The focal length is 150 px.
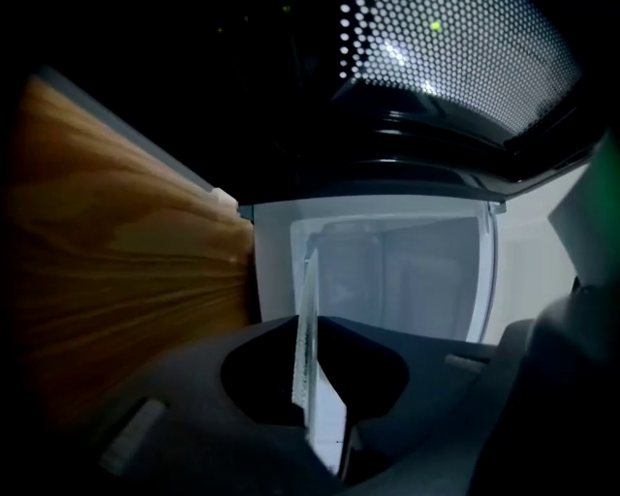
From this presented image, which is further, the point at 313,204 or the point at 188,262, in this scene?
the point at 313,204

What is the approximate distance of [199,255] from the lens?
6.6 cm

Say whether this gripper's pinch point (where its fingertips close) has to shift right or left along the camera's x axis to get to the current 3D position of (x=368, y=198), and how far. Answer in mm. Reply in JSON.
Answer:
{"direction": "right", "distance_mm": 30}

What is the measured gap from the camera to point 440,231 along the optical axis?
0.138m

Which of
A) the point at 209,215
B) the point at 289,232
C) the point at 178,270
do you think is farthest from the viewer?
the point at 289,232

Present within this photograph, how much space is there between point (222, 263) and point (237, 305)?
1.41 inches

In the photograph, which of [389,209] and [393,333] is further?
[389,209]

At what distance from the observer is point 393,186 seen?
6.8cm

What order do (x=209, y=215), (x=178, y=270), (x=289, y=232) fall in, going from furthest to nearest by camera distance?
(x=289, y=232)
(x=209, y=215)
(x=178, y=270)

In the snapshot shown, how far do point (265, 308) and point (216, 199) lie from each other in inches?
3.12

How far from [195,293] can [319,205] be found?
0.284ft

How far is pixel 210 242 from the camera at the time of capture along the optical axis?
0.075m

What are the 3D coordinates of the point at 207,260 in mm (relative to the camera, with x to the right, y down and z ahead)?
(-57, 8, 72)

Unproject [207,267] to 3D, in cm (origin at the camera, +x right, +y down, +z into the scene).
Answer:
(-5.7, 1.3, 7.1)

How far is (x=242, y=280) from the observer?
0.350ft

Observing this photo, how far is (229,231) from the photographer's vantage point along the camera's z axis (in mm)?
92

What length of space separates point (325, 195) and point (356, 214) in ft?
0.088

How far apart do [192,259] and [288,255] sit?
0.055 m

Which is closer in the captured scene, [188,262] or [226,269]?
[188,262]

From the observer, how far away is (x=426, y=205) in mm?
87

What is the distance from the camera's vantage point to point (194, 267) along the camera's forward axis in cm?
6.2

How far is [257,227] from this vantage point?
0.311 feet

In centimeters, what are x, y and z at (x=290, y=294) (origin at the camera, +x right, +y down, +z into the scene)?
(-1.3, 3.3, 9.5)

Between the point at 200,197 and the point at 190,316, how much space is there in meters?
0.061

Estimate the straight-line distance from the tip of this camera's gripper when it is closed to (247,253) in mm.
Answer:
76

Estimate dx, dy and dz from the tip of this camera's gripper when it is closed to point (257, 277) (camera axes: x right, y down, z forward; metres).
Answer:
(-0.044, -0.031, -0.014)
